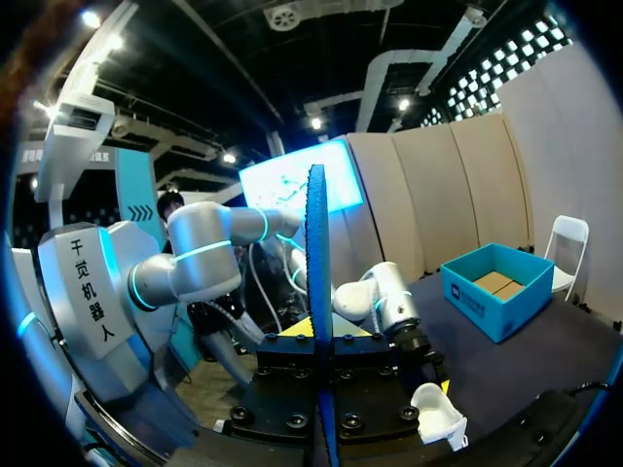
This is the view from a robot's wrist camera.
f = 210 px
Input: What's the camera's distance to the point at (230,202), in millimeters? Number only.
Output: 2290
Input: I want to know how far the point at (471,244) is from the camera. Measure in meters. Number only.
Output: 2.141
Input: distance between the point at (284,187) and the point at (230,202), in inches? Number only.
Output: 36.6
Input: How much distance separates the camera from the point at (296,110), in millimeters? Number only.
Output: 4468
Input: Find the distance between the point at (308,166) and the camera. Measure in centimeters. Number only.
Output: 178.1
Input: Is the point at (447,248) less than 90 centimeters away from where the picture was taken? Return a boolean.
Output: False
